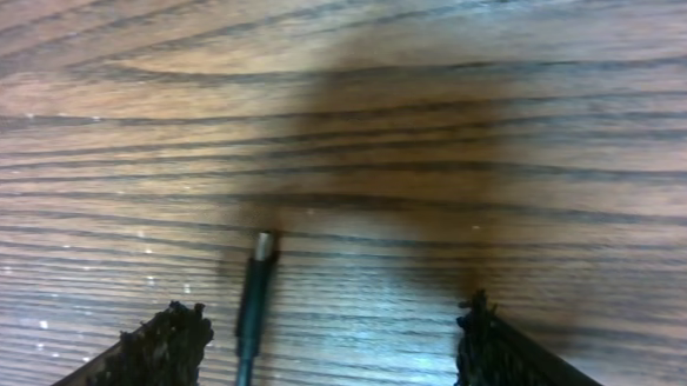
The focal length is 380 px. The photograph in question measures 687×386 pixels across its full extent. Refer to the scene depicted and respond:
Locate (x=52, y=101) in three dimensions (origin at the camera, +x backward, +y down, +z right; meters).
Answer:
(-0.110, -0.027, -0.087)

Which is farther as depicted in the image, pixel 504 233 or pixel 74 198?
pixel 74 198

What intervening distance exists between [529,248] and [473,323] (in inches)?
0.88

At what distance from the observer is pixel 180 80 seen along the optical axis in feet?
0.328

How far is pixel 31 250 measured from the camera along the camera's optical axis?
0.127m

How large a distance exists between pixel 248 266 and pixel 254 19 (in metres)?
0.065

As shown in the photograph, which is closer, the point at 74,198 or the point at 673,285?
the point at 673,285

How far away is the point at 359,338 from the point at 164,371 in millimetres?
53

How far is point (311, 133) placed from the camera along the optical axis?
0.096 meters

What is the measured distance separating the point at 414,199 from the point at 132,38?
3.37 inches

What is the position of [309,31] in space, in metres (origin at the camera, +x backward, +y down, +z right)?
(-0.090, -0.038, -0.008)

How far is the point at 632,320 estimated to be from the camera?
91 mm

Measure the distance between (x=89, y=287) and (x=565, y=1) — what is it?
0.156 metres

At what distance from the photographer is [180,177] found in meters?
0.107

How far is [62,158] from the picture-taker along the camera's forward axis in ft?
0.377

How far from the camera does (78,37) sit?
10.3 centimetres

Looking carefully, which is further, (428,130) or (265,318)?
(265,318)

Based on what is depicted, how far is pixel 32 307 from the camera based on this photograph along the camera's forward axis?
134 mm

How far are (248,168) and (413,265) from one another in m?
0.050

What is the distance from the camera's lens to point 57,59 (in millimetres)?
106

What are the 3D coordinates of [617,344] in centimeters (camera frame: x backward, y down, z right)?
(-9.3, 3.7, 6.6)
